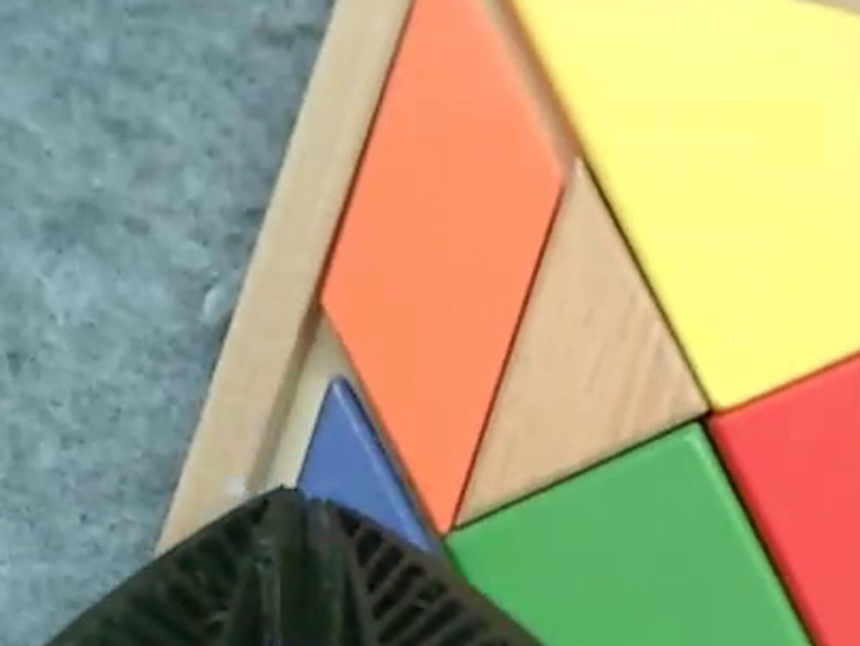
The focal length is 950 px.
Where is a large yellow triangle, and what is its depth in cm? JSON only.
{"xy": [752, 190], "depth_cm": 11.4}
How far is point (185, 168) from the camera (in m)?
0.14
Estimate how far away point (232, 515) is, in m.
0.12
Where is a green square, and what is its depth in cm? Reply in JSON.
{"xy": [635, 596], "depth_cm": 11.6}
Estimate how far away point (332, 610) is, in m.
0.11
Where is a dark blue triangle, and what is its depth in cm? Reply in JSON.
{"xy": [353, 453], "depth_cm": 12.8}
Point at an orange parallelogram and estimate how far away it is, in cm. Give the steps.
Position in the image: (444, 234)
Edge pixels: (346, 204), (536, 266)
Apparent size = sqrt((536 - 346)^2 + (266 - 204)^2) = 200 px
Real size ≈ 2.6 cm
Depth = focal length * real size / apparent size = 950 * 2.6 / 200 = 12.3 cm
